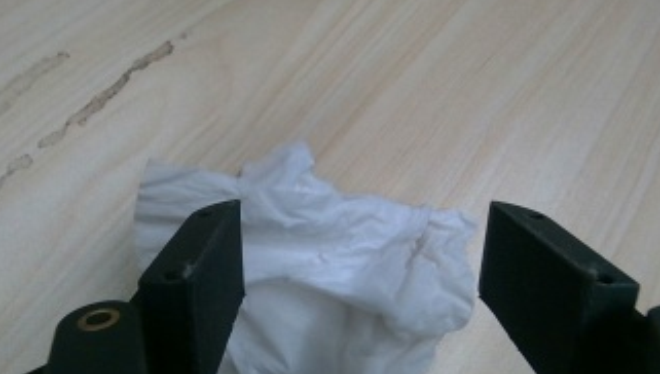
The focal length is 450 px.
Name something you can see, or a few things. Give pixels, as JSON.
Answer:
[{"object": "crumpled white tissue", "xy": [332, 296]}]

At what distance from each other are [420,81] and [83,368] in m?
0.164

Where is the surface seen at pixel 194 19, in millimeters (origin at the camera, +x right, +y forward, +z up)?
(-54, 180, 67)

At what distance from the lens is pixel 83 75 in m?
0.163

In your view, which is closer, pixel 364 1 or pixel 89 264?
pixel 89 264

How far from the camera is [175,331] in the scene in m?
0.068

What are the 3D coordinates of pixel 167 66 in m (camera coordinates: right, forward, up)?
(-0.062, 0.170, 0.046)

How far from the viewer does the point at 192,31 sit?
17.8cm

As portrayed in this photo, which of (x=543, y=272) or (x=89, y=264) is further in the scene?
(x=89, y=264)

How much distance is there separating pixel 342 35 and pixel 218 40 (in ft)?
0.166

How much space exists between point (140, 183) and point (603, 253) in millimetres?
172

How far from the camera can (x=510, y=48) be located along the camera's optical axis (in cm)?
20.4

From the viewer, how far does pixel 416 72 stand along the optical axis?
7.44 inches

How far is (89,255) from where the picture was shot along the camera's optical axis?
0.139 metres

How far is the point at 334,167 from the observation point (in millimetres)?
166

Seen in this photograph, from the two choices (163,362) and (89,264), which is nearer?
(163,362)

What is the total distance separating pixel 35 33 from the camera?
0.166 m
